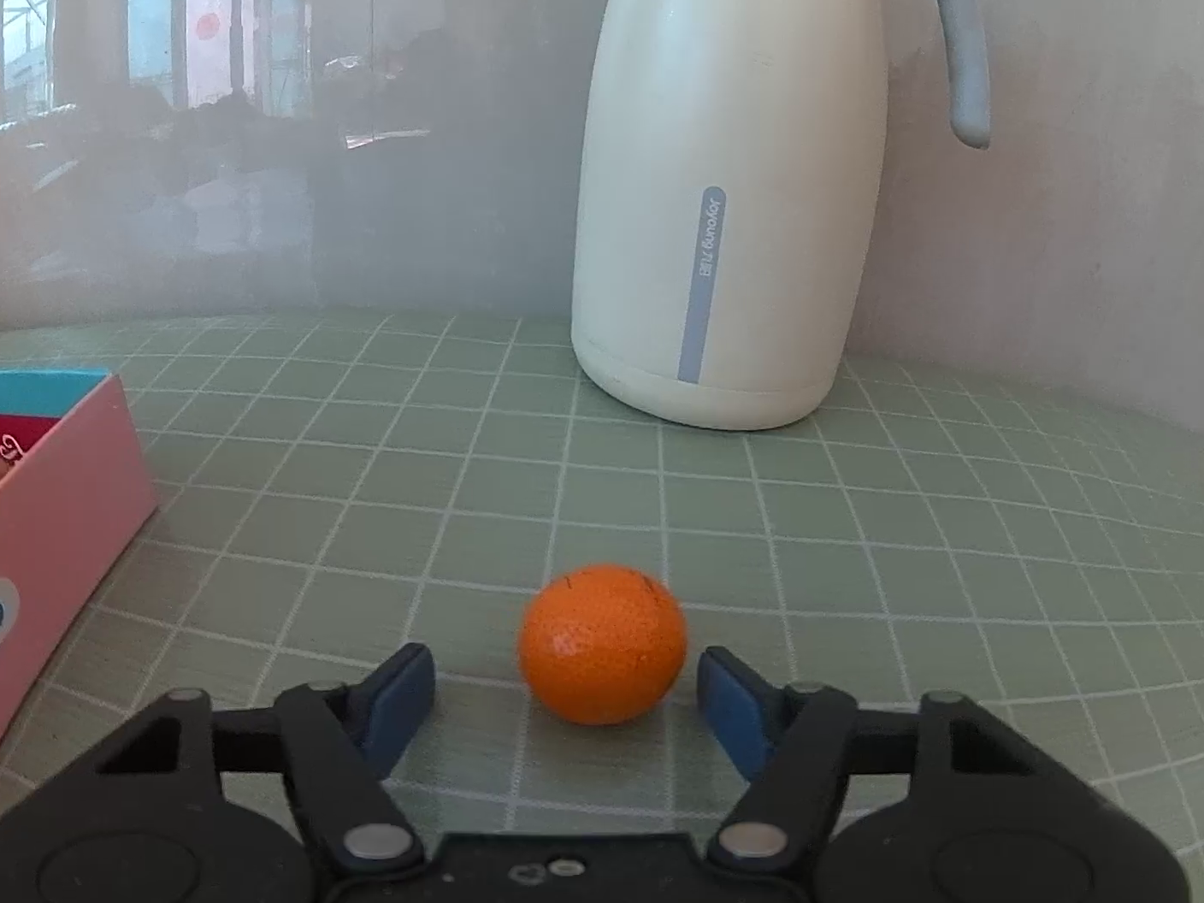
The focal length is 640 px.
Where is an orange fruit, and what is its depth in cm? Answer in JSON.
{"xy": [604, 635], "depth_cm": 13.2}
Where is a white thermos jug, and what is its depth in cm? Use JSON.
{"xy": [736, 110], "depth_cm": 18.2}
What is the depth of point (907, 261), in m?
0.313
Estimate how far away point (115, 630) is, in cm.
16.0
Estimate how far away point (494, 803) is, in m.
0.134
